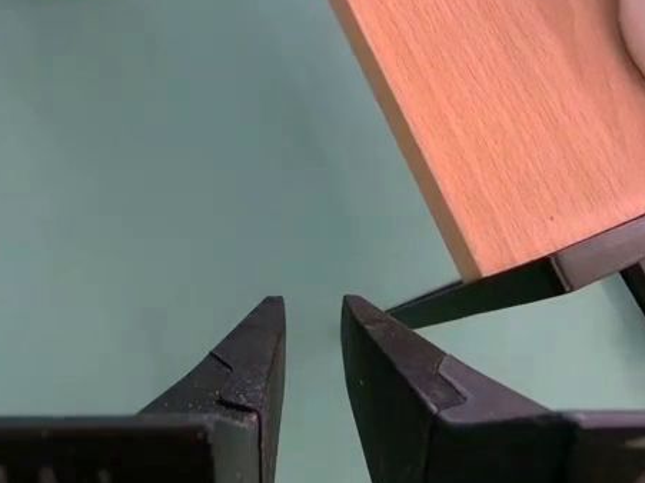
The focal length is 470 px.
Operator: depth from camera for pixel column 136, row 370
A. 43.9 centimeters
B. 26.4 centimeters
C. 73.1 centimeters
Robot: B. 26.4 centimeters
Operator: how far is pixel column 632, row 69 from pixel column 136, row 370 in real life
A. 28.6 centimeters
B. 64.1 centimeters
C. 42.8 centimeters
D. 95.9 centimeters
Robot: A. 28.6 centimeters
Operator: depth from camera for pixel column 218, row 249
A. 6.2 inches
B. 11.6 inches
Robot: B. 11.6 inches
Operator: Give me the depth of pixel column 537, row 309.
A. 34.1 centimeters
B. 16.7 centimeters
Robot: A. 34.1 centimeters
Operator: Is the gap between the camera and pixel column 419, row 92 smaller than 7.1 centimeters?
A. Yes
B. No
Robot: B. No
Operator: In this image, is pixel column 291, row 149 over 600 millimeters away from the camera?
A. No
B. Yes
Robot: A. No
